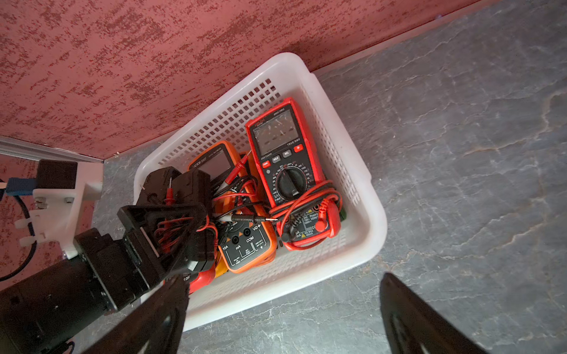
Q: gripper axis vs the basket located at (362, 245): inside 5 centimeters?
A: No.
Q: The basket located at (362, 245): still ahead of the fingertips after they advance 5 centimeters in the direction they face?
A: Yes.
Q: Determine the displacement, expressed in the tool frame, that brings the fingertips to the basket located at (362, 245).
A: 7.6 centimeters to the right, 5.2 centimeters down, 7.7 centimeters forward.
